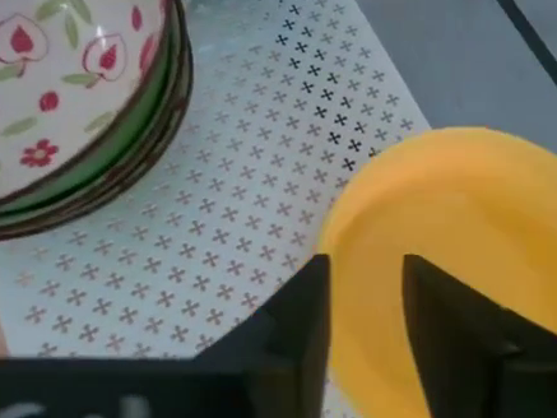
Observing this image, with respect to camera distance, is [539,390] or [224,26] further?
[224,26]

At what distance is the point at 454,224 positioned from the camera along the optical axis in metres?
0.17

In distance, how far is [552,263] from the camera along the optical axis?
0.17 metres

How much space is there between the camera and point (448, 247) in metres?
0.17

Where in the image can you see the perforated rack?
(222,222)

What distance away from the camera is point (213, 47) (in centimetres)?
22.9

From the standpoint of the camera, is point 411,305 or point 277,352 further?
point 411,305

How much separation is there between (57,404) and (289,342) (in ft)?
0.11

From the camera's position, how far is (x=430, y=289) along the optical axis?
0.08m

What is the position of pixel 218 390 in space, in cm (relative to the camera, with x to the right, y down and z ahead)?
(-0.5, 1.5, 3.5)

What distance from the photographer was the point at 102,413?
36 millimetres

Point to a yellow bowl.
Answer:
(488, 266)

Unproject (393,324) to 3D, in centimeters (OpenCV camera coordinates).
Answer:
(4.7, 4.7, 16.5)

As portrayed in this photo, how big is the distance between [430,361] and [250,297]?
118mm

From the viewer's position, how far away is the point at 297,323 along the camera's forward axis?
2.70 inches

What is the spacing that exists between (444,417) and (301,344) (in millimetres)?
37

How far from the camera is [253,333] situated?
6.5 centimetres

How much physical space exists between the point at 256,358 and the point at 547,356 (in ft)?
0.14

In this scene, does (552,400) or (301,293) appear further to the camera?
(301,293)
